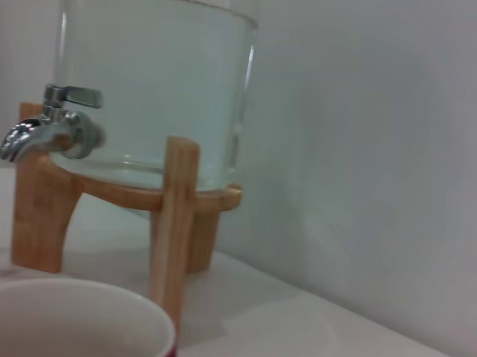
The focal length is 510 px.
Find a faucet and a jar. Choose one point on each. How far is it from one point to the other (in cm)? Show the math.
Faucet: pixel (64, 131), depth ≈ 34.7 cm
Jar: pixel (166, 48), depth ≈ 35.9 cm
Difference across the image ≈ 9.0 cm
Depth difference = 35.9 - 34.7 = 1.2 cm
Straight-line distance = √(difference across the image² + depth difference²) = √(9.0² + 1.2²) = 9.1 cm
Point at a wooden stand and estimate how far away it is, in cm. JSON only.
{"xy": [184, 215], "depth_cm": 33.5}
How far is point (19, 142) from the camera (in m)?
0.329
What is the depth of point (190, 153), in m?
0.325
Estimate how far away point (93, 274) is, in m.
0.470
